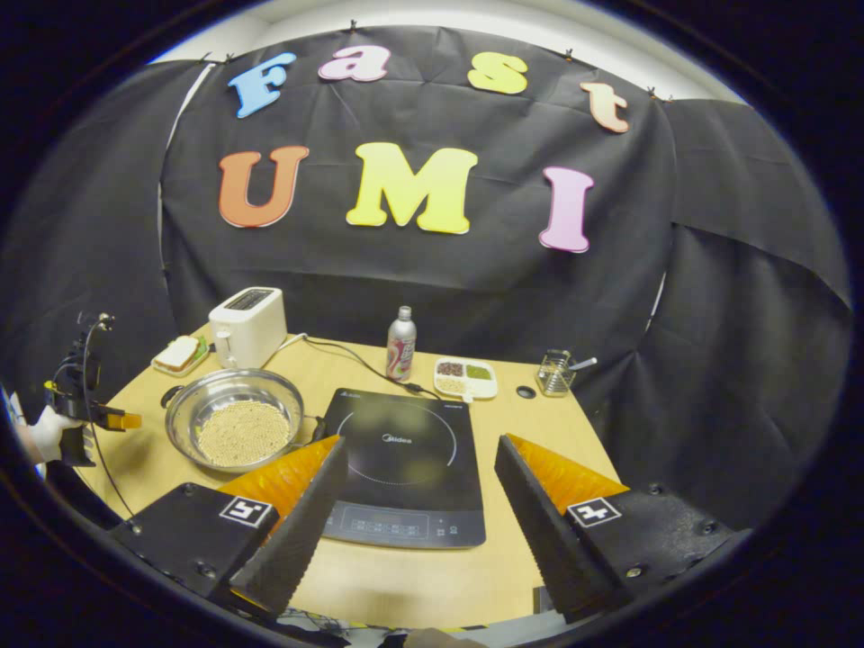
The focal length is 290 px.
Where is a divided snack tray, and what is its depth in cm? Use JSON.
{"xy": [459, 374], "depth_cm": 74.1}
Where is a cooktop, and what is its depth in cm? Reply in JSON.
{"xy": [407, 505], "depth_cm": 33.8}
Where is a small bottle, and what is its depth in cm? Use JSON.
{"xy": [403, 331], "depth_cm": 65.4}
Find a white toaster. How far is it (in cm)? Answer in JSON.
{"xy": [247, 318], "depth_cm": 59.0}
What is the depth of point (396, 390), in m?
0.684
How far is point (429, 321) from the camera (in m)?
0.929
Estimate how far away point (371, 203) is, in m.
0.786
